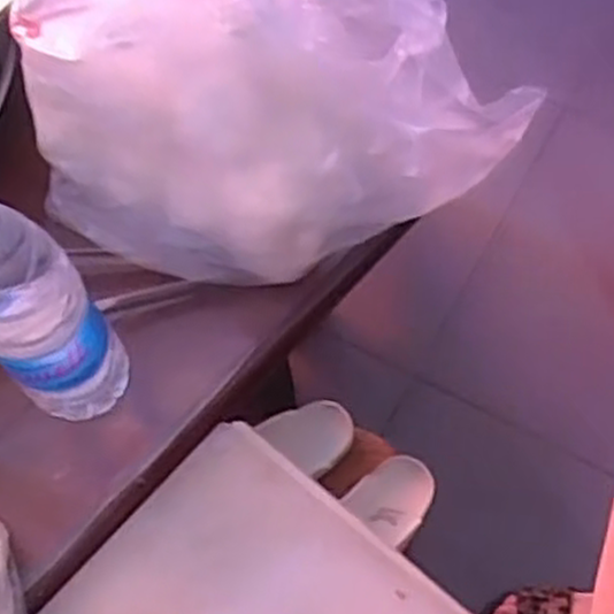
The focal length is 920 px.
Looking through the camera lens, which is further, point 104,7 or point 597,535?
point 597,535

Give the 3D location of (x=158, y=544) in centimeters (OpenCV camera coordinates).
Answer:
(-9.2, 14.8, 57.9)

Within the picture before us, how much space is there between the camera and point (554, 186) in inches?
69.94

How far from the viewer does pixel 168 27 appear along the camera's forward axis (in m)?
0.511

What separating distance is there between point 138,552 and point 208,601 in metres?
0.054

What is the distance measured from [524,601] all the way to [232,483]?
2.574ft

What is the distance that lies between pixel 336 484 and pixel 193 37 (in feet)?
2.088

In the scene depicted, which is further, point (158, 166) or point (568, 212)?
point (568, 212)

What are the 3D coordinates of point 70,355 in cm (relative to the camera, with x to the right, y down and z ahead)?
(-13.3, 2.8, 53.5)

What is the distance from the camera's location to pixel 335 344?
4.976ft

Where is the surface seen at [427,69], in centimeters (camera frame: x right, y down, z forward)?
(7.3, -14.3, 55.3)

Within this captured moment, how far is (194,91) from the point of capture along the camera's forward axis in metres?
0.547

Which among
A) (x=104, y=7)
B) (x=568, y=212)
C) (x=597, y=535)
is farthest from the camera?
(x=568, y=212)

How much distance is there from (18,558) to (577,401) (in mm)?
1092

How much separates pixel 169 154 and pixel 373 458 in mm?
597

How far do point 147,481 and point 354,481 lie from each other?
1.580 ft

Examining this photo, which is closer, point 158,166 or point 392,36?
point 392,36

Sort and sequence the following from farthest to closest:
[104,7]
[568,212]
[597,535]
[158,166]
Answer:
1. [568,212]
2. [597,535]
3. [158,166]
4. [104,7]

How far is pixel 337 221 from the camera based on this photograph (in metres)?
0.587

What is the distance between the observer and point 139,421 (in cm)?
61.3

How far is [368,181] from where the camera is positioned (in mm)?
544

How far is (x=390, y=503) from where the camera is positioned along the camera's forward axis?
3.363ft

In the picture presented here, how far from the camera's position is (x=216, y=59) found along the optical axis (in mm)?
540
